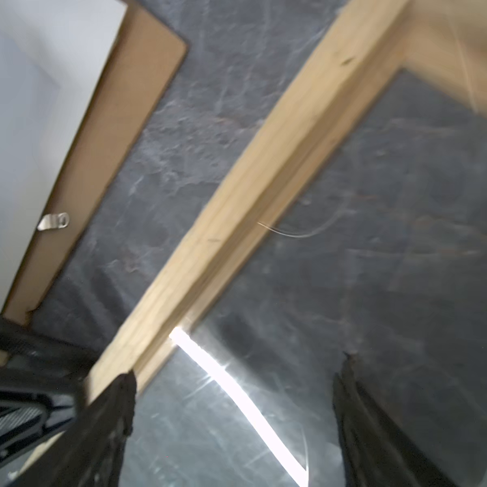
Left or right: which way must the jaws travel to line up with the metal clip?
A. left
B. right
A
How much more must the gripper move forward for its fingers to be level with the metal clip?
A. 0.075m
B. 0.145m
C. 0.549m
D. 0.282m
A
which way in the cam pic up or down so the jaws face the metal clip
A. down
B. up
B
